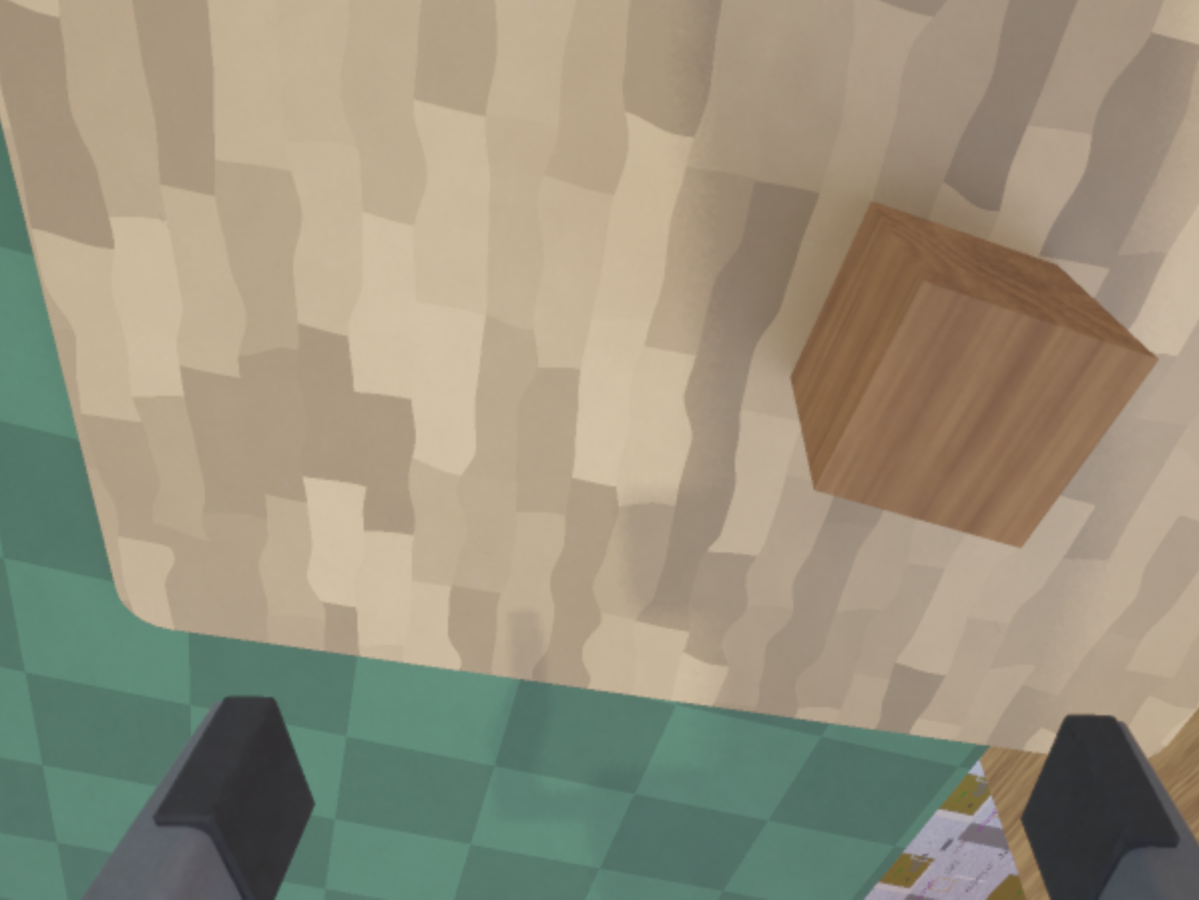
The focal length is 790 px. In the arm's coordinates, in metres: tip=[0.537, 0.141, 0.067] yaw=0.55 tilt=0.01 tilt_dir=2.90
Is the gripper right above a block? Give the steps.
Block: at (958, 378)
Going straight down, the gripper lands at: (682, 353)
Offset right in the image ≈ 0.055 m
Offset up in the image ≈ 0.023 m, ignoring height (the point only appears below the landing spot because of the viewpoint)
Image right, in the arm's axes = (cos(yaw), sin(yaw)) = (cos(0.55), sin(0.55)) = (0.853, 0.523)
Image up, in the arm's axes = (-sin(yaw), cos(yaw)) = (-0.523, 0.853)
Move = offset right * image right + offset up * image up = 0.055 * (0.853, 0.523) + 0.023 * (-0.523, 0.853) = (0.035, 0.048) m
Goal = tip + move = (0.537, 0.141) + (0.035, 0.048) = (0.572, 0.189) m
Length of the move = sqrt(0.035^2 + 0.048^2) = 0.059 m
Lined up (within 0.02 m)? 0.059 >= 0.02, so no
